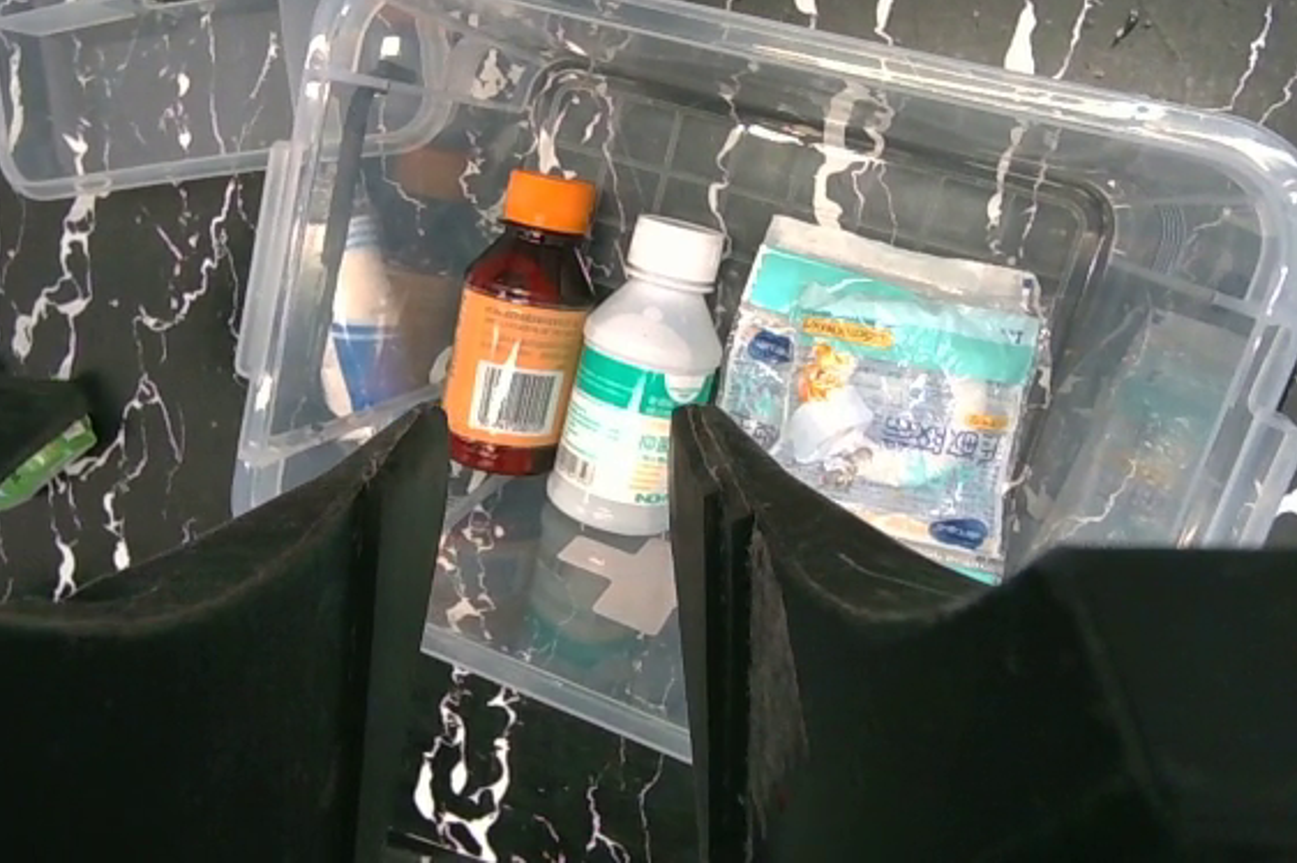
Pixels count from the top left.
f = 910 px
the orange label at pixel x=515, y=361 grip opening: 0.04 m
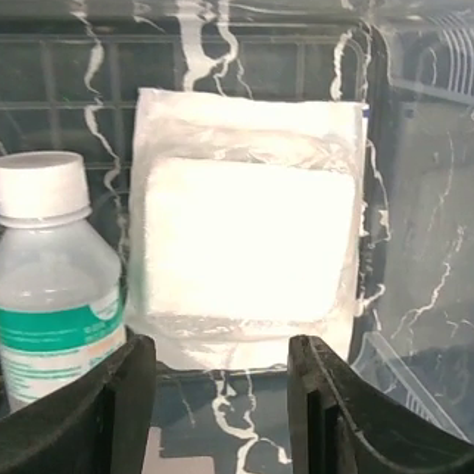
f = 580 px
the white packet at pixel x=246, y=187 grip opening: 0.09 m
